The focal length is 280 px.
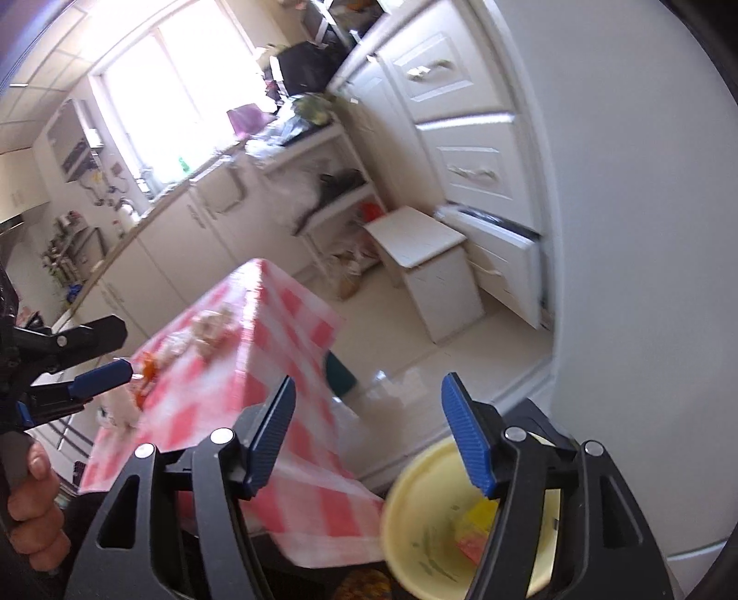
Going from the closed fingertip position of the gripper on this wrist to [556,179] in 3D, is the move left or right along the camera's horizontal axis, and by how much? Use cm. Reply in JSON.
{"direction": "right", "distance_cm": 14.4}

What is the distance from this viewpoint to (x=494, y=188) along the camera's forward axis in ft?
1.526

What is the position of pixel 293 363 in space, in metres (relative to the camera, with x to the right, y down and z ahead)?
(-0.113, 0.082, 0.414)

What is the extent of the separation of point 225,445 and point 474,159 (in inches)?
22.41

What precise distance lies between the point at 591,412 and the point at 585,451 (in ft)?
0.963

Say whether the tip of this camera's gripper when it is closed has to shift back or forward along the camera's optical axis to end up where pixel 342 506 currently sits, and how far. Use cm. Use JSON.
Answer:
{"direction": "forward", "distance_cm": 12.1}

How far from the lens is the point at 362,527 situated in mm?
249

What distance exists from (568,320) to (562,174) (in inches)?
5.92

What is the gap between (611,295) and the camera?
165mm

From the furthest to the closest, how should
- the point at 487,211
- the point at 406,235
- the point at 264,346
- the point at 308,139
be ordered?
the point at 308,139 → the point at 406,235 → the point at 487,211 → the point at 264,346

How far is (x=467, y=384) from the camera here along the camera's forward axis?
615 millimetres

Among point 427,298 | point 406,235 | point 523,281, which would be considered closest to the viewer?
point 523,281

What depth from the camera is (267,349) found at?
34.4cm

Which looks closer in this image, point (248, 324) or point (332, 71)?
point (248, 324)

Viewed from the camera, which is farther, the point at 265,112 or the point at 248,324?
the point at 265,112

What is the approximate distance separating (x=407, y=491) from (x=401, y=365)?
479 millimetres

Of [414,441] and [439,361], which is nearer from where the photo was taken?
[414,441]

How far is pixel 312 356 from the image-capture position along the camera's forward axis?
21.26 inches

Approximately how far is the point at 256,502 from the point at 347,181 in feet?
3.635

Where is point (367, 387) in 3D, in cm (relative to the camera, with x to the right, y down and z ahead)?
(-0.3, 20.9, 74.1)

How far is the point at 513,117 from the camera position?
0.304 meters

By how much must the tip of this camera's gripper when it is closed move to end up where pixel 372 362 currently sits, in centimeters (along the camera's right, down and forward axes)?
(1.0, 11.3, 67.6)

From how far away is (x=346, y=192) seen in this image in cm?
103.3

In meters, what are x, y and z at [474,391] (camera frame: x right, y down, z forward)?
(0.240, 0.185, 0.595)

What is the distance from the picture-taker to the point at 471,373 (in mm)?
632

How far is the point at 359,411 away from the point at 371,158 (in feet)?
2.927

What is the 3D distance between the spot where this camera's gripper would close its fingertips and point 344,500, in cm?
21.8
